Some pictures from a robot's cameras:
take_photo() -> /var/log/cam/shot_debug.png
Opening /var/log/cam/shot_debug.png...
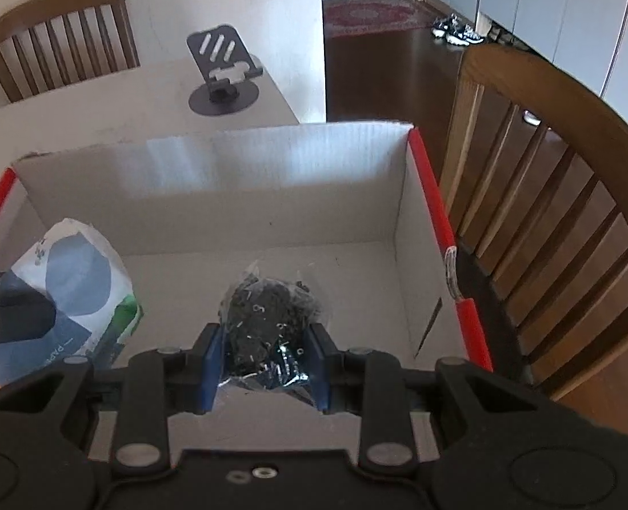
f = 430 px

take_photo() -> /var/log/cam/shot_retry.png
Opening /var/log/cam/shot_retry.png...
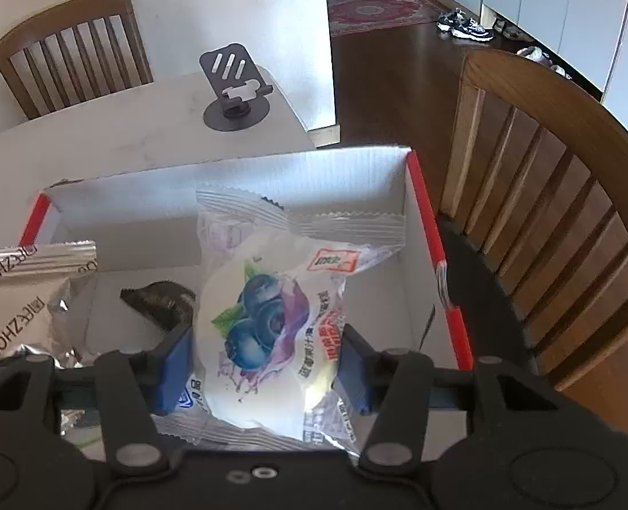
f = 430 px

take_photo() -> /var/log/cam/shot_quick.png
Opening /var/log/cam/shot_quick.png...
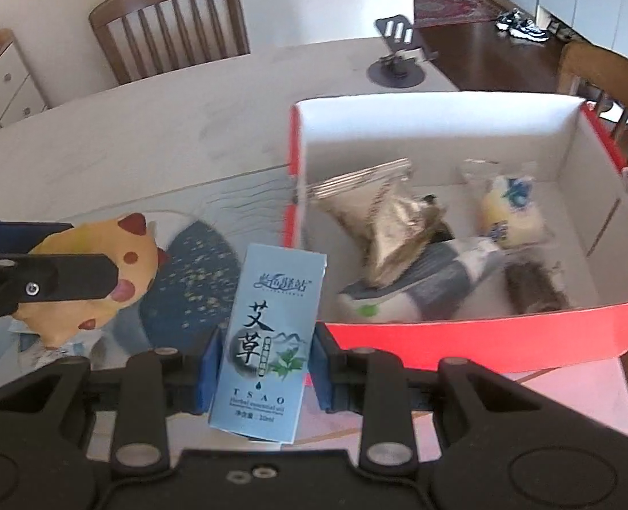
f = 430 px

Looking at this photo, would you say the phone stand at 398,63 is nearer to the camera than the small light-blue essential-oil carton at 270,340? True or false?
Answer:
False
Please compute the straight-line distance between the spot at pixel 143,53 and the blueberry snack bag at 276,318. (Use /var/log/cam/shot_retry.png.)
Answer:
1.074 metres
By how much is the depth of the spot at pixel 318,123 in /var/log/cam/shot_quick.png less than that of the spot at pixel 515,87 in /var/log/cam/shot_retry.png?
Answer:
0.145 metres
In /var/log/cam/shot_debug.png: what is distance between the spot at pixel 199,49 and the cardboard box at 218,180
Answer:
0.207 metres
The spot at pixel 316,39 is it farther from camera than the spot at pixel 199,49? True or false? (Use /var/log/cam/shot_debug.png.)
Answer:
True
